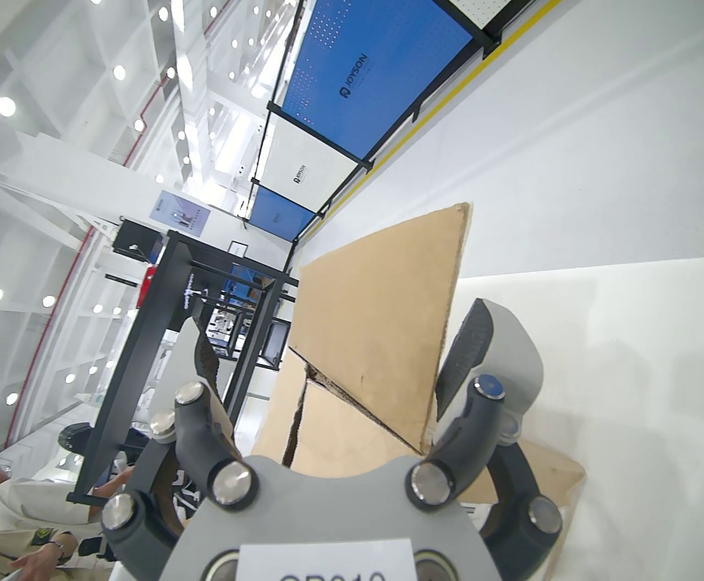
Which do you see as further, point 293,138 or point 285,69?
point 293,138

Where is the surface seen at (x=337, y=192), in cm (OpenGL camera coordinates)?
(-8.0, 127.0, -322.1)

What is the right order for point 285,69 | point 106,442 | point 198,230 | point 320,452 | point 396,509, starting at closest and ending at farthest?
point 396,509 < point 320,452 < point 106,442 < point 285,69 < point 198,230

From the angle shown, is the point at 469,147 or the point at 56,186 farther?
the point at 56,186

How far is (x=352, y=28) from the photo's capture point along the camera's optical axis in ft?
5.288

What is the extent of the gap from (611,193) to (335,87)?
2086 mm

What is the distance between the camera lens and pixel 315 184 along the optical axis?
3136 millimetres

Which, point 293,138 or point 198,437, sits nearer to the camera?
point 198,437

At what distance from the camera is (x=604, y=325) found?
0.639 ft

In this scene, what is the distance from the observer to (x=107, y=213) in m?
3.420

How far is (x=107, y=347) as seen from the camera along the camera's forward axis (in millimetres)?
4953

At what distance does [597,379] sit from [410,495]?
0.710ft

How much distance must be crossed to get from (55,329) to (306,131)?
16.358 feet

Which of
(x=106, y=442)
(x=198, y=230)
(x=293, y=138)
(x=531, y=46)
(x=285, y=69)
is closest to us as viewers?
(x=106, y=442)

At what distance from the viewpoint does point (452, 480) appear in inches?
2.52

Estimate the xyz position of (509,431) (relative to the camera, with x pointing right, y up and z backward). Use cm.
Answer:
(4.9, -3.9, -7.7)

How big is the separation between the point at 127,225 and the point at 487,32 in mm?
4531

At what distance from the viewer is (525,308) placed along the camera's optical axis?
0.258 metres

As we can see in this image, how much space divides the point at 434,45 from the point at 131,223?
418.8cm

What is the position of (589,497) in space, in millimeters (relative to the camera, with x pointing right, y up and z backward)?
(172, -138, -172)

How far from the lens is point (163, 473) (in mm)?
74

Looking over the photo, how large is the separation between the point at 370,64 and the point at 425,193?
1101mm

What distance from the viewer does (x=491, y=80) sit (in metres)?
1.411
